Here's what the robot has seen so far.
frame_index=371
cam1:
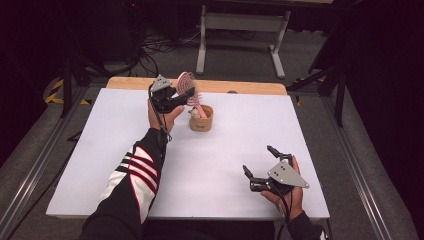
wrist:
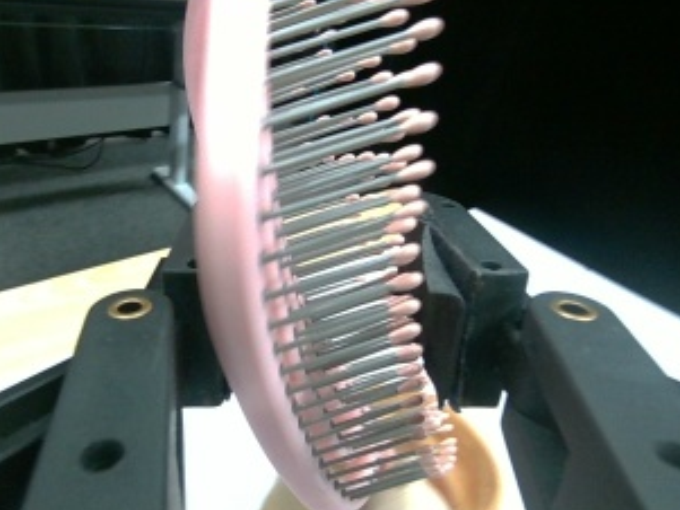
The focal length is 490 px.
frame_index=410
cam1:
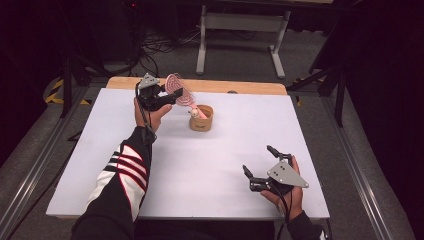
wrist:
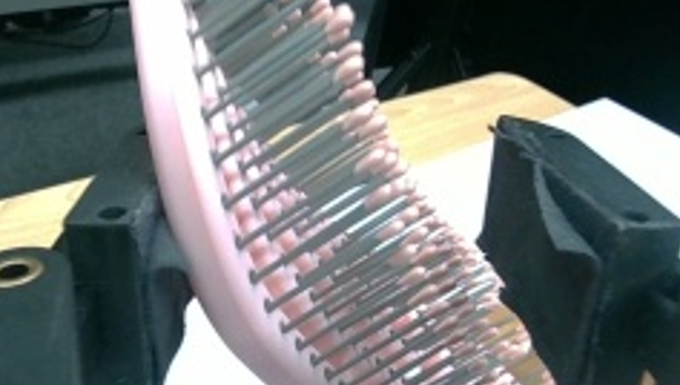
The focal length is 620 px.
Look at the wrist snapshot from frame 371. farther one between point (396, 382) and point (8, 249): point (8, 249)
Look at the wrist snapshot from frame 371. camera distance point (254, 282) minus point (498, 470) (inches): -4.2
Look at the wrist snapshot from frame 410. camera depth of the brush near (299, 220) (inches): 3.3
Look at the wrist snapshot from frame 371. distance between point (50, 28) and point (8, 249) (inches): 28.2
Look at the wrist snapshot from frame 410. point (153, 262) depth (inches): 3.1
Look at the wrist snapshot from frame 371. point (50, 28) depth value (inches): 56.7
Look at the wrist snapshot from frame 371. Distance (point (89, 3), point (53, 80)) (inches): 35.2
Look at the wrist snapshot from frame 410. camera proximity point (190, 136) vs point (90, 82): point (190, 136)
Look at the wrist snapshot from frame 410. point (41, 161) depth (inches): 54.3
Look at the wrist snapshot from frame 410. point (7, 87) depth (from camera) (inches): 63.3
